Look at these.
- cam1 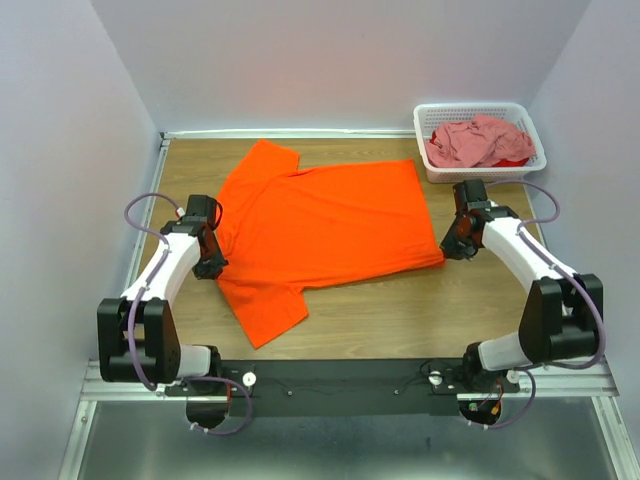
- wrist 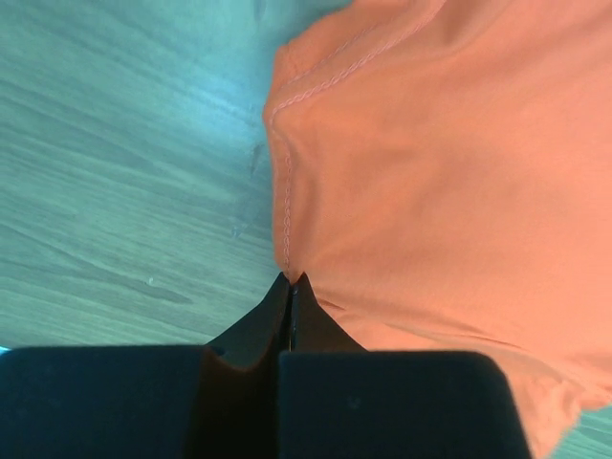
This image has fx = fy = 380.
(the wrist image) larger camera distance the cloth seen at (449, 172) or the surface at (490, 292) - the surface at (490, 292)
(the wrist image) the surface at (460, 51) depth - 0.141 metres
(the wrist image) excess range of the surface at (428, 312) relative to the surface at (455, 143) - 0.042 metres
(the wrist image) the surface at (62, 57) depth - 0.149 metres
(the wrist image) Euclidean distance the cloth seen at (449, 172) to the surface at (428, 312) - 0.078 metres
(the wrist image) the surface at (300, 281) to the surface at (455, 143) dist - 0.091 metres
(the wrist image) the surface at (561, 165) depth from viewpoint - 0.163 metres
